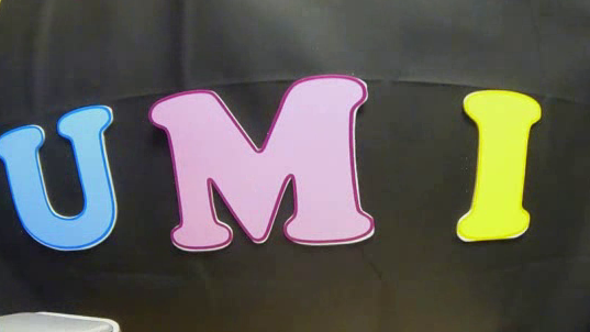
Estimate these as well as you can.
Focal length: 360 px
> Report the depth value at point 564,263. Tell me briefly.
54.8 cm or so.
> depth of point 490,104
Tell me briefly.
Roughly 52.2 cm from the viewpoint.
> How far off is point 424,112 from whoever took this picture? Tell me briefly.
53.0 cm or so.
